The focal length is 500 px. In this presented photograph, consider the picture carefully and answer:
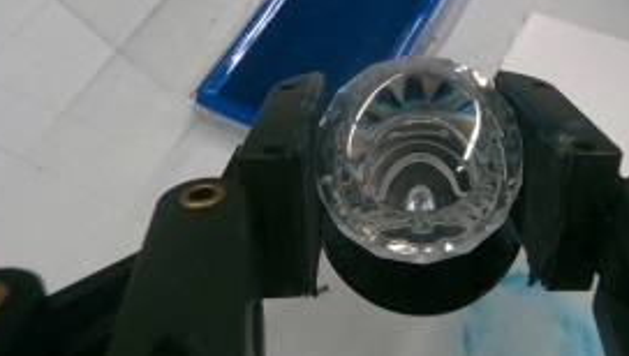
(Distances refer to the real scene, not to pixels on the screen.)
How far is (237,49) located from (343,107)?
0.164m

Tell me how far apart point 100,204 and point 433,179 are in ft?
0.655

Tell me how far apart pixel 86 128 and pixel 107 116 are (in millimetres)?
12

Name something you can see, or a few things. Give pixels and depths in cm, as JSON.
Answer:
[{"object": "faceted crystal-topped stamp", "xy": [419, 158], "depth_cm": 9.4}]

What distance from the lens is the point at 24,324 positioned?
0.202ft

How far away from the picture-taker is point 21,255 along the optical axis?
0.816 feet

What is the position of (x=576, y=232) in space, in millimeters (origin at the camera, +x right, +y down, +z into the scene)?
(44, 9, 79)

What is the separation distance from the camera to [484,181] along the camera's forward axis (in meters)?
0.089

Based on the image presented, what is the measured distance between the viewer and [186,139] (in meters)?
0.255

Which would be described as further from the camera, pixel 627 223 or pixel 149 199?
pixel 149 199

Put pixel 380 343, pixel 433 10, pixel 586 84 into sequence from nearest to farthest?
pixel 380 343
pixel 586 84
pixel 433 10

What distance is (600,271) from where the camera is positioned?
0.079 m

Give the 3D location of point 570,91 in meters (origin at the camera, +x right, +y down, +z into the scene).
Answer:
(0.116, -0.039, 0.212)

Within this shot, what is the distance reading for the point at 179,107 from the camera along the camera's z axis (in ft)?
0.867

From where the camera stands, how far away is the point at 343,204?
9.1 cm

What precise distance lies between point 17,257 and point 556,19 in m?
0.277

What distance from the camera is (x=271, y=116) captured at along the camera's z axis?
0.313ft

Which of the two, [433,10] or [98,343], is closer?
[98,343]
